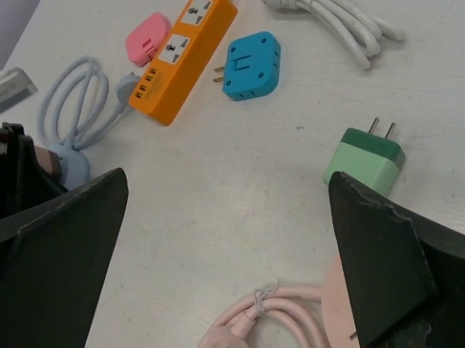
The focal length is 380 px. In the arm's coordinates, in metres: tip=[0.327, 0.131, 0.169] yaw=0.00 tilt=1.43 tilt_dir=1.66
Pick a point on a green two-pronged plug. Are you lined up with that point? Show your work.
Green two-pronged plug: at (365, 162)
Spot straight below the gripper: (344, 254)
Offset right in the image: about 0.030 m
Offset up in the image: about 0.052 m
Image right, in the arm's axes = (cos(yaw), sin(yaw)) = (cos(0.00), sin(0.00)) = (1.000, 0.000)
Image up, in the arm's axes = (-sin(yaw), cos(yaw)) = (0.000, 1.000)
Move = offset right * image right + offset up * image up = 0.030 * (1.000, 0.000) + 0.052 * (0.000, 1.000) = (0.030, 0.052) m
Target = tip + move = (0.327, 0.131) + (0.030, 0.052) = (0.357, 0.183) m
Distance to move = sqrt(0.030^2 + 0.052^2) = 0.060 m
Lined up (within 0.02 m)? 0.060 >= 0.02, so no
